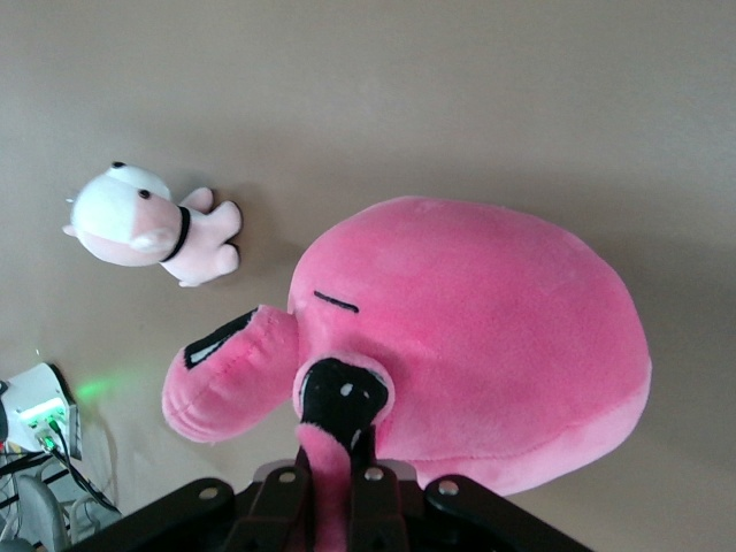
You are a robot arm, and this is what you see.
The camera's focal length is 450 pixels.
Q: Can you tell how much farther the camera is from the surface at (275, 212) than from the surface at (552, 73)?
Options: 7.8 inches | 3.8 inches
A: 7.8 inches
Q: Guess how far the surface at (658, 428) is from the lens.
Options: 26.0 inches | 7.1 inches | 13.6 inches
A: 13.6 inches
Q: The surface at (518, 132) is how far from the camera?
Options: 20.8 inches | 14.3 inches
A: 14.3 inches
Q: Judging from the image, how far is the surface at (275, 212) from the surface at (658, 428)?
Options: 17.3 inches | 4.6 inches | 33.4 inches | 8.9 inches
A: 17.3 inches
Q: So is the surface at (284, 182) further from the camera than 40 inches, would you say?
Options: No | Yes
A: No
